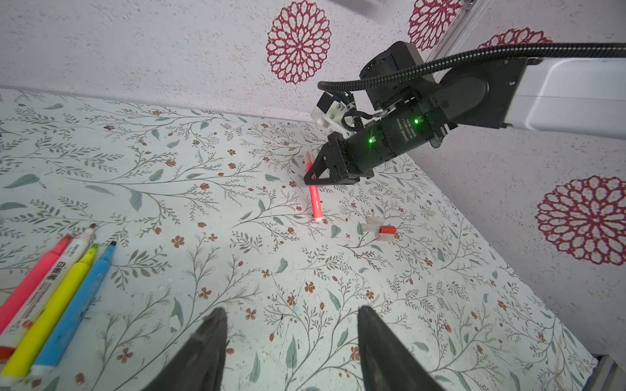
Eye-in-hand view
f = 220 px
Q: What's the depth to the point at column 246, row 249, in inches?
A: ~13.1 in
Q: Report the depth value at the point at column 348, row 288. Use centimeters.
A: ~34.7 cm
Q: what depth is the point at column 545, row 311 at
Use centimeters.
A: ~47.3 cm
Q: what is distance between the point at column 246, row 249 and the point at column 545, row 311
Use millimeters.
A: ~650 mm
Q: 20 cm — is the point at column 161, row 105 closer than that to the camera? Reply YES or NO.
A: NO
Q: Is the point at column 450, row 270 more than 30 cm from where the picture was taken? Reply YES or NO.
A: YES
